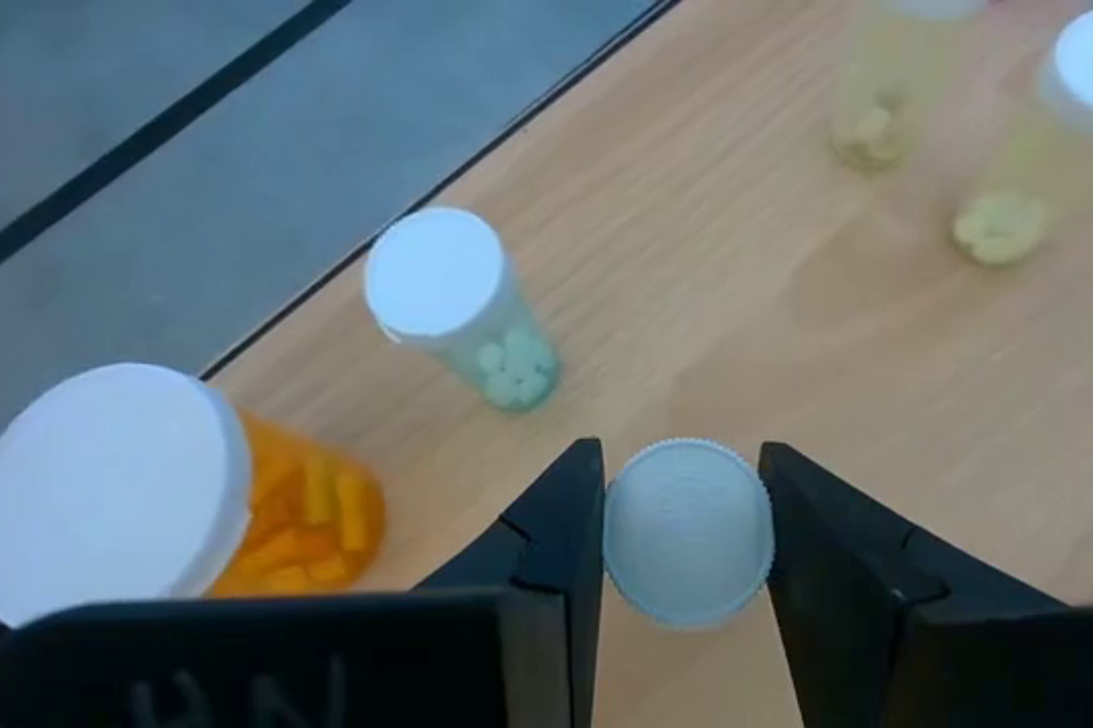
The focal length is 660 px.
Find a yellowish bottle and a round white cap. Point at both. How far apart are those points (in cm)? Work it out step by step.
Yellowish bottle: at (909, 37), depth ≈ 14.2 cm
Round white cap: at (689, 547), depth ≈ 9.6 cm
Difference in the image plane ≈ 11.2 cm
Depth difference = 14.2 − 9.6 = 4.6 cm
Distance = √(difference in the image plane² + depth difference²) = √(11.2² + 4.6²) = 12.1 cm
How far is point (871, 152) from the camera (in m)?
0.18
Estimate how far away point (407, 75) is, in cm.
138.6
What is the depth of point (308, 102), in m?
1.39
